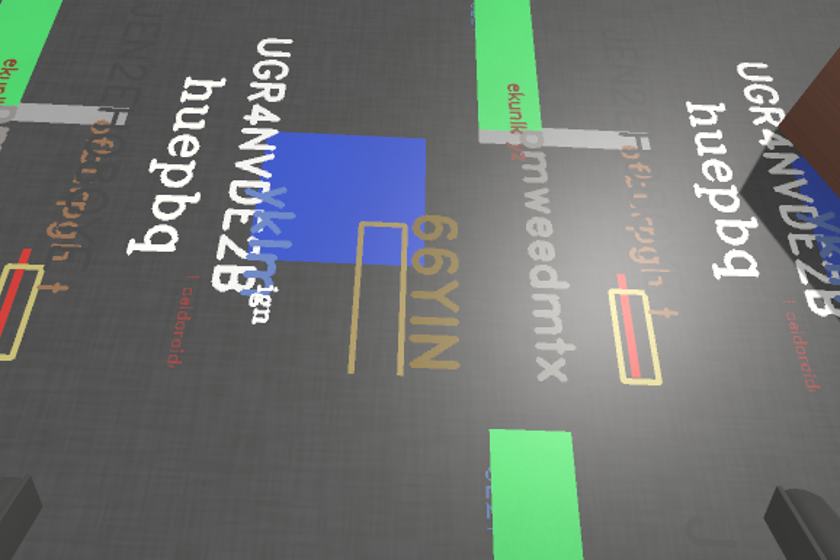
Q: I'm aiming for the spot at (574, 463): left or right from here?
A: Right.
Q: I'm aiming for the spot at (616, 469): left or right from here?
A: Right.
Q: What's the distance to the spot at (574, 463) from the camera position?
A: 15.3 cm.
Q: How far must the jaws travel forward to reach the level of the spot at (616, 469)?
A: 4.4 cm.
